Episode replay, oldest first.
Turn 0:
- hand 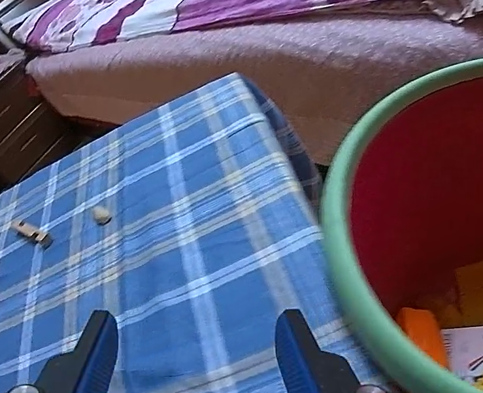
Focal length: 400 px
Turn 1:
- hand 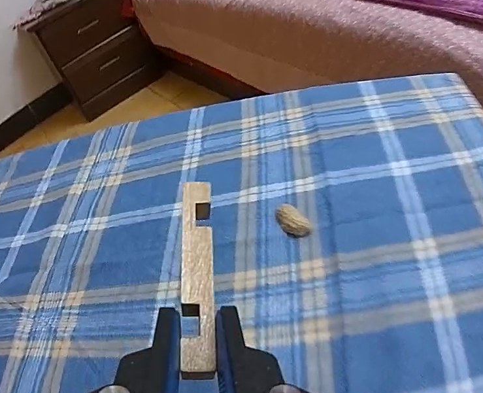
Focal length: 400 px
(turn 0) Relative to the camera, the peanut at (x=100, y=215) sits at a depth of 33.8 centimetres.
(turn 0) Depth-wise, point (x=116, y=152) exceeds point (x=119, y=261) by 12.6 centimetres.
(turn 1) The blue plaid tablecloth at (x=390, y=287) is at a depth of 19.8 centimetres.
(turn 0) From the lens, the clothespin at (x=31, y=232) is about 35.8 centimetres away.
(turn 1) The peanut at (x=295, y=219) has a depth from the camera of 23.9 centimetres.
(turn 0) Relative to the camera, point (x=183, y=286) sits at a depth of 25.5 centimetres.
